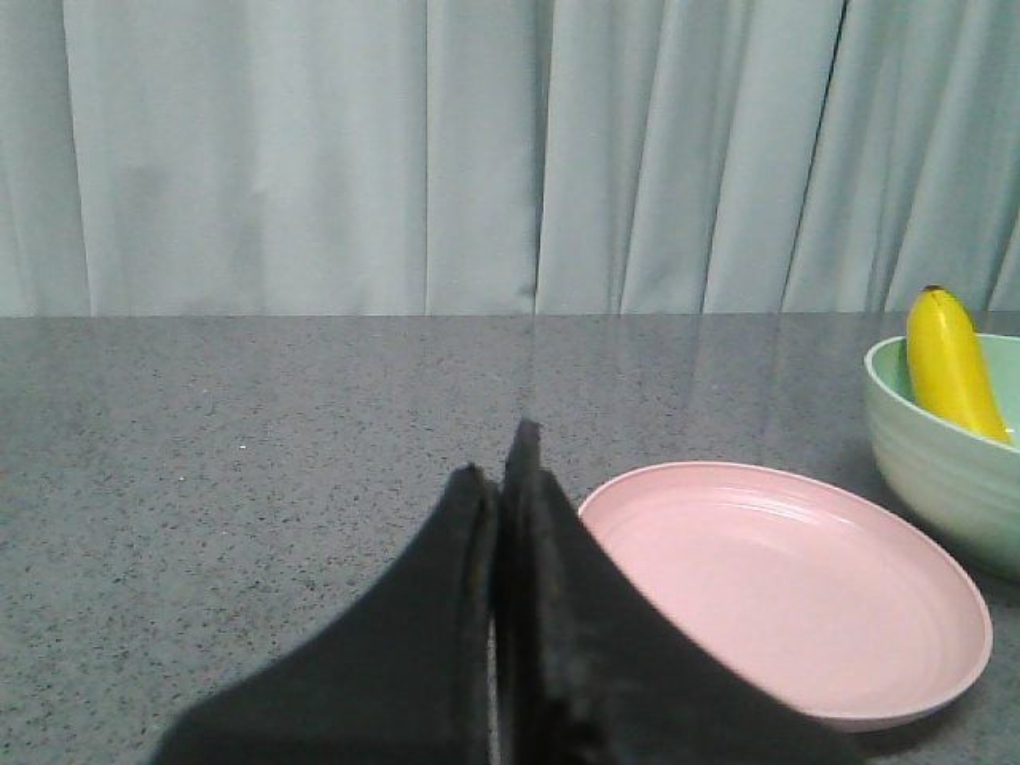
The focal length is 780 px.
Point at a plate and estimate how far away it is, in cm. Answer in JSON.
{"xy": [797, 582], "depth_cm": 40.8}
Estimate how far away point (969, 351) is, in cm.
48.0
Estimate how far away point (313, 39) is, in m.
0.71
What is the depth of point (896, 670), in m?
0.35
